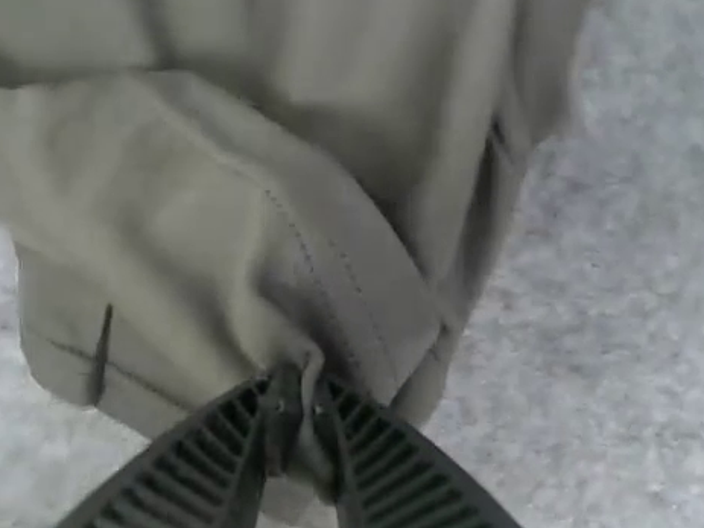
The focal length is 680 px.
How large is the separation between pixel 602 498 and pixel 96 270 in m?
0.19

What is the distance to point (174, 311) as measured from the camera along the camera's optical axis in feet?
0.59

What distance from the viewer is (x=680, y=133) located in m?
0.21

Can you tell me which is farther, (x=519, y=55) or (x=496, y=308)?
(x=496, y=308)

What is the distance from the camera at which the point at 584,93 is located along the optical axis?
0.690 ft

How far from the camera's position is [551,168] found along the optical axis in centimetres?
21.4

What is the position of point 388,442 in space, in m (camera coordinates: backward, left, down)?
(-0.110, -0.006, 0.029)

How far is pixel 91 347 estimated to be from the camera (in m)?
0.20

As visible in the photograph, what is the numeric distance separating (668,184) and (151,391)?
0.567 ft

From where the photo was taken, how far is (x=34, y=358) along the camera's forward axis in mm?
210

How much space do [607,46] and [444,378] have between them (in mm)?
113

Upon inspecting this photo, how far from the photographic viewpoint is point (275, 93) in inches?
7.51

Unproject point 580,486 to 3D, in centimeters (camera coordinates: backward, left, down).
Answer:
(-24.0, -8.0, 7.8)

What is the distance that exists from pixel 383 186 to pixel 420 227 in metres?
0.02

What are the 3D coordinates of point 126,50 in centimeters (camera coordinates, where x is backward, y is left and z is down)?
(-18.7, 6.1, -5.8)

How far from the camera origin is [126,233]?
7.19 inches

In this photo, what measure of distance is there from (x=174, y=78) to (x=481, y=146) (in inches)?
3.31

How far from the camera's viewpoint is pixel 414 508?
95 mm

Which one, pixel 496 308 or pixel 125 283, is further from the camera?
pixel 496 308

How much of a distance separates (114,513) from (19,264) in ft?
0.45
